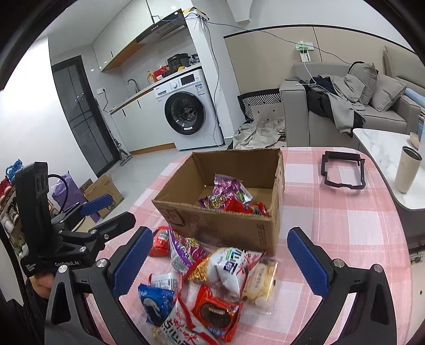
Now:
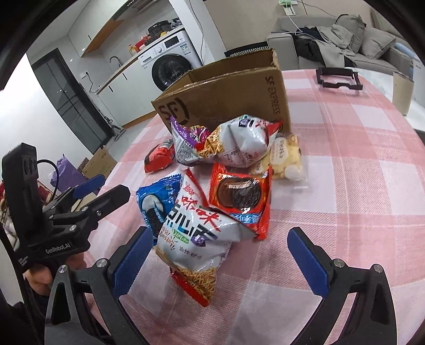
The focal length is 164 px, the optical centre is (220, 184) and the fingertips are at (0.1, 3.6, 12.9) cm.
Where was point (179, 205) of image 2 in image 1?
[172, 323]
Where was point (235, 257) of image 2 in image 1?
out of view
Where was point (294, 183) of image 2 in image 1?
[261, 308]
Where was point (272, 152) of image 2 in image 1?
[251, 279]
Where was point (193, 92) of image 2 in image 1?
[190, 211]
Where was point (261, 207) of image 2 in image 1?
[228, 328]
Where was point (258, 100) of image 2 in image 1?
[248, 235]
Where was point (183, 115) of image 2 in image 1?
[181, 221]
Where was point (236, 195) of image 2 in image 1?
[213, 317]
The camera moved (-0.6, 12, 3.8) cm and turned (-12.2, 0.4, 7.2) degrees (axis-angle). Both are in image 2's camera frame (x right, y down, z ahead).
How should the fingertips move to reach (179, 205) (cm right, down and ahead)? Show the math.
In image 1: (172, 323)
Lens distortion: too large to triangulate
Estimated depth ≈ 12.5 cm
Right of the camera = (x − centre x) × depth ÷ focal length = (179 − 220) × 12.5 ÷ 164 = -3.1 cm
Down from the camera = (y − centre y) × depth ÷ focal length = (205 − 184) × 12.5 ÷ 164 = 1.6 cm
Offset = (right, down, depth) − fingertips = (-3.1, 1.6, 12.5) − (0.1, 3.6, 12.9) = (-3.2, -2.0, -0.4) cm
Would the fingertips close on that exact spot? no
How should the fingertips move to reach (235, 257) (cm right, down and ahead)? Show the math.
In image 1: out of view, so can't triangulate
Estimated depth ≈ 14.2 cm
Right of the camera ≈ 1.4 cm
Down from the camera ≈ 6.9 cm
Offset = (right, down, depth) − fingertips = (1.4, 6.9, 14.2) − (0.1, 3.6, 12.9) = (1.3, 3.3, 1.3) cm
Would the fingertips close on that exact spot? no
